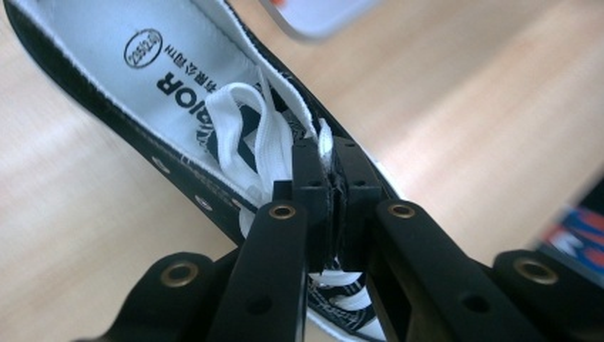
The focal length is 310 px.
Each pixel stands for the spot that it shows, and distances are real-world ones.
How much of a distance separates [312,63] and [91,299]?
7.76 inches

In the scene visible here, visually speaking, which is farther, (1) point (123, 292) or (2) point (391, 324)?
(1) point (123, 292)

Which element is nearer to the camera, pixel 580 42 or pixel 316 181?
pixel 316 181

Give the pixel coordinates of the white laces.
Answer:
(267,140)

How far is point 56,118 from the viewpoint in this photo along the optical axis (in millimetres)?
178

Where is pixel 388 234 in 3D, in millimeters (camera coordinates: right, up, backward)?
(20, -14, -71)

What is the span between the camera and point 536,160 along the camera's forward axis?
24.2cm

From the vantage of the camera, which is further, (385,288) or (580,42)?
(580,42)

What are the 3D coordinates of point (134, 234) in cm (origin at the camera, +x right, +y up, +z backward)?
(-9.8, -3.7, -18.0)

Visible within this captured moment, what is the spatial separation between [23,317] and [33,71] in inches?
5.38

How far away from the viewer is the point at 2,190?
6.65 inches

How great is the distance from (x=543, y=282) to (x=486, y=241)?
192 millimetres

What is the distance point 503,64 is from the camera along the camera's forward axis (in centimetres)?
24.6

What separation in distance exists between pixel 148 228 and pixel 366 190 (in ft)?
0.485

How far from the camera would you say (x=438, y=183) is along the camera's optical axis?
8.75 inches

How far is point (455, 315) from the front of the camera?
0.162 feet

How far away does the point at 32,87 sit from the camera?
0.177 m

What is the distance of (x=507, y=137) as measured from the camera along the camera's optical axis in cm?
23.9
